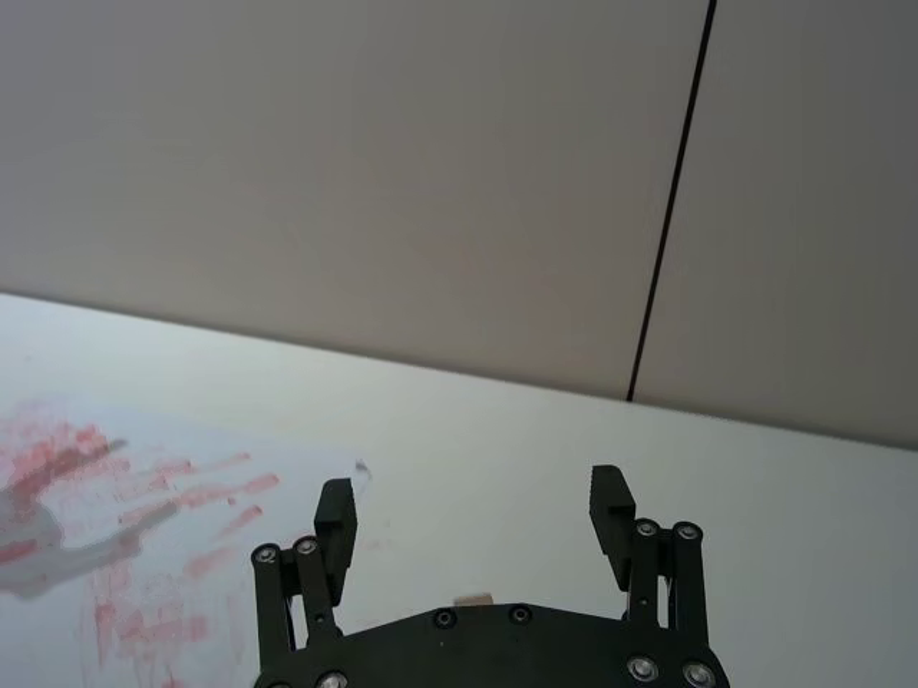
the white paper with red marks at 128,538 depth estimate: 33.9 centimeters.
